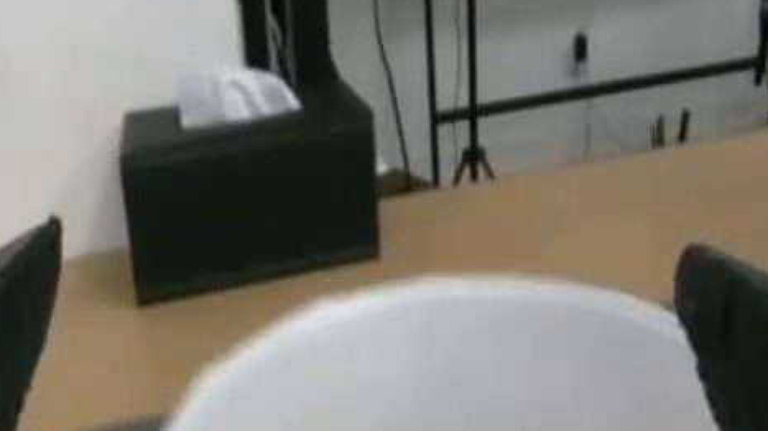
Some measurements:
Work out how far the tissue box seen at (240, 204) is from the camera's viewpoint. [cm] It's 63.0 centimeters away.
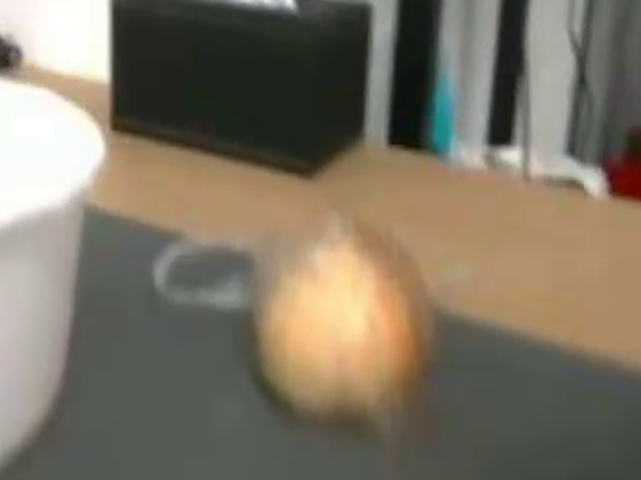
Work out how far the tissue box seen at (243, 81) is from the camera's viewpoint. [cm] It's 72.1 centimeters away.
